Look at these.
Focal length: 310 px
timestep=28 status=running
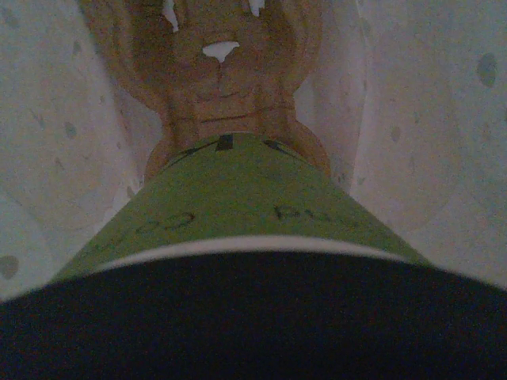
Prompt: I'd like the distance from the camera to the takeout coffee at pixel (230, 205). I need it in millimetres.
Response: 60 mm

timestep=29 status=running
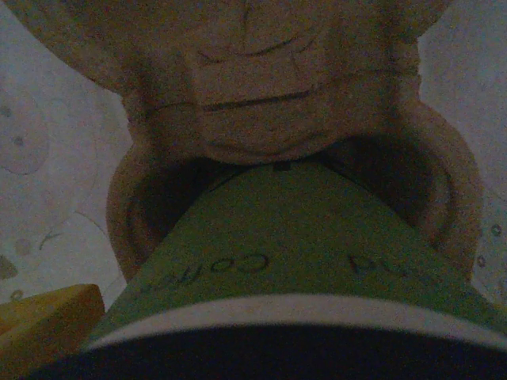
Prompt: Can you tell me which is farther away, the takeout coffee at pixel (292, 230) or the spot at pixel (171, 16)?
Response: The spot at pixel (171, 16)

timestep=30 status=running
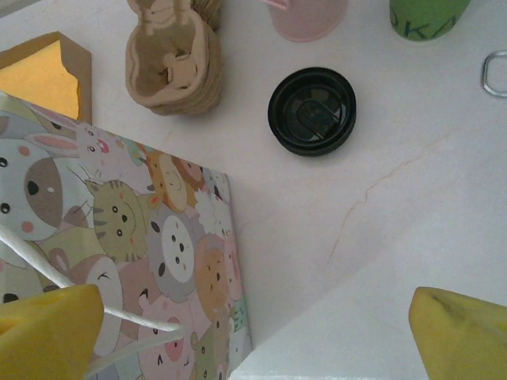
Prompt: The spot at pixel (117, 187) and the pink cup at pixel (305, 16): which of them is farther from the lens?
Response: The pink cup at pixel (305, 16)

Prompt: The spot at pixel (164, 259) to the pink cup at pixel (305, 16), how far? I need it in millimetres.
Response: 284 mm

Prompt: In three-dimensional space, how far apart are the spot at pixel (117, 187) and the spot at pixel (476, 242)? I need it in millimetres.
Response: 315 mm

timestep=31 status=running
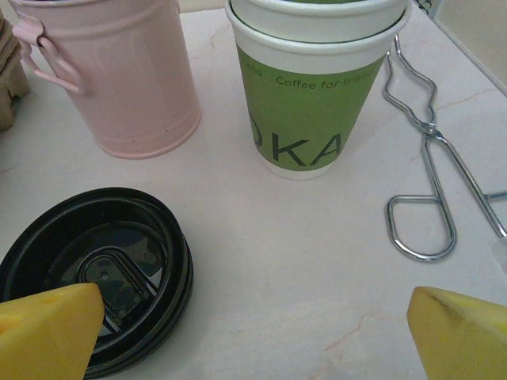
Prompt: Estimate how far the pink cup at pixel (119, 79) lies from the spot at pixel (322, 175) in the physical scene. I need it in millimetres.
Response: 146 mm

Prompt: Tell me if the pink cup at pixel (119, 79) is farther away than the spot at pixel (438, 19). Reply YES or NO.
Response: NO

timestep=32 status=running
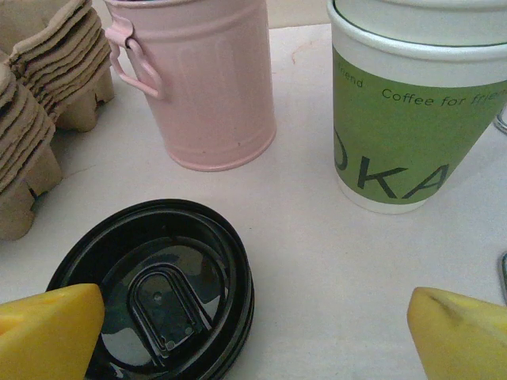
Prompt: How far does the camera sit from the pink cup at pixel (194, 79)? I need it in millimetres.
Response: 170 mm

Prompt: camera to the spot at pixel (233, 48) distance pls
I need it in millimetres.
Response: 165 mm

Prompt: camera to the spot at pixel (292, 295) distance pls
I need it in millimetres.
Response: 164 mm

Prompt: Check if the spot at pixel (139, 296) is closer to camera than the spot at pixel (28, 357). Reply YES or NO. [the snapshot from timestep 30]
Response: NO

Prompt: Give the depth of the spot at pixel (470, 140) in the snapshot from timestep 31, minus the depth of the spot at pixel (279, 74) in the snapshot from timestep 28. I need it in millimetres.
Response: 77 mm

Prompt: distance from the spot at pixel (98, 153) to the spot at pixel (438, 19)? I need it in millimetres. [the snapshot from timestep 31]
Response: 441 mm

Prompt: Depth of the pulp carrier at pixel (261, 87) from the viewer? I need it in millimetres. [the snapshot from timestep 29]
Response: 80 mm

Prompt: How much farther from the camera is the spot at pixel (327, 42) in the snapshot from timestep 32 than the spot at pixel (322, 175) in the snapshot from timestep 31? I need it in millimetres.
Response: 106 mm

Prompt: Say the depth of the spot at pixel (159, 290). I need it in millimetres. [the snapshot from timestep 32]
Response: 147 mm

